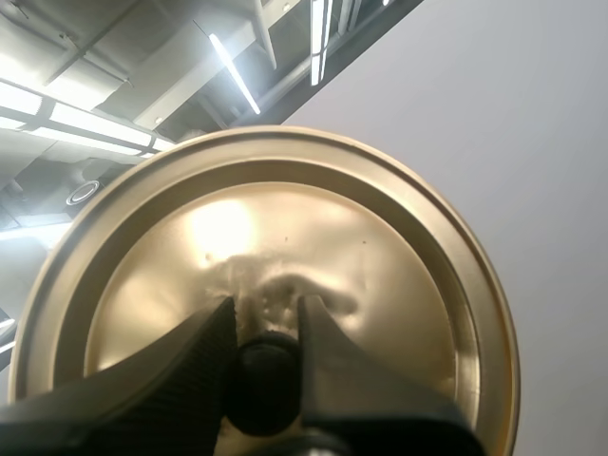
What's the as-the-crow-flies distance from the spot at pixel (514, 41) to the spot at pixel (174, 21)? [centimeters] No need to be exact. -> 236 centimeters
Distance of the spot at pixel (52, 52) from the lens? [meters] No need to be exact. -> 1.80 meters
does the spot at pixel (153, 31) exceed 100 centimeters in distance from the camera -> yes
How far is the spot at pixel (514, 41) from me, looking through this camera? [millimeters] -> 452 millimeters
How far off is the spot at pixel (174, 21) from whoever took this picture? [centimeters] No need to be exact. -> 226 centimeters
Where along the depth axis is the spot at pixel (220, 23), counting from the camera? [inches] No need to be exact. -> 132 inches
